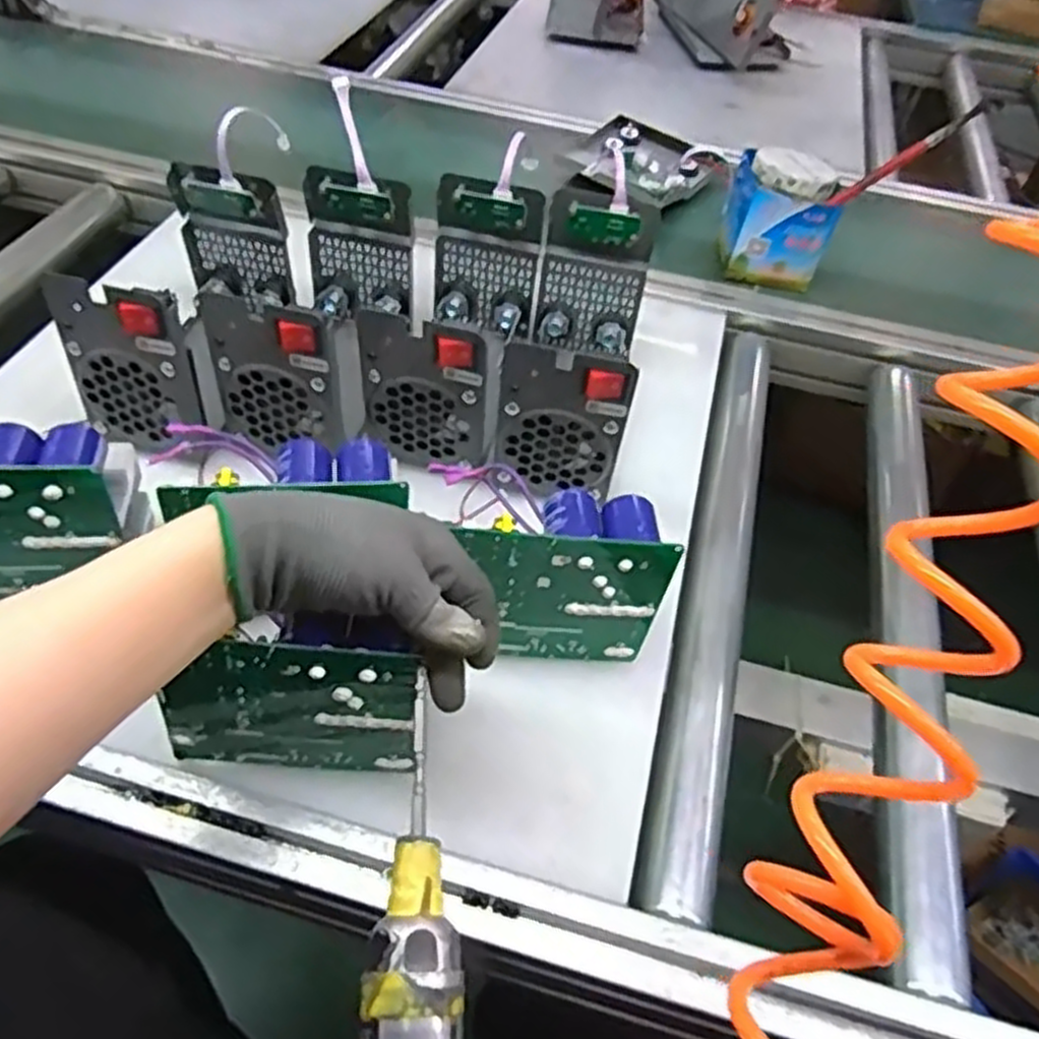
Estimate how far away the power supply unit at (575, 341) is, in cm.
66.6
